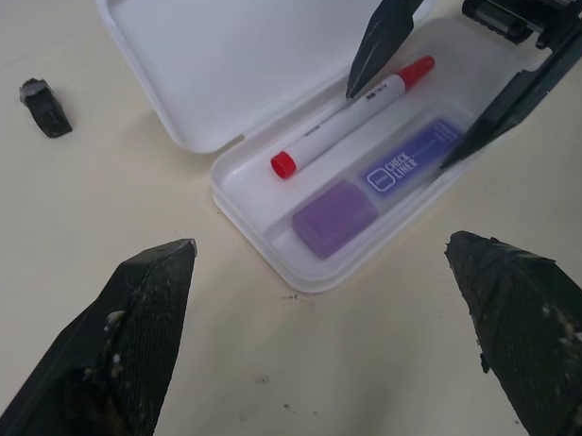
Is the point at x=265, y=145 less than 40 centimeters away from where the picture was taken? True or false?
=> True
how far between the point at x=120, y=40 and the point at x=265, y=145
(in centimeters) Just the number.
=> 8.9
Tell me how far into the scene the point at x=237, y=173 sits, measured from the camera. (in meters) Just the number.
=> 0.209
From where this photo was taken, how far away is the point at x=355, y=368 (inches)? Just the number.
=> 6.1
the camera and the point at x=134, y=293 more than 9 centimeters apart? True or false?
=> False
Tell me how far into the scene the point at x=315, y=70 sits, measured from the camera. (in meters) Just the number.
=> 0.231
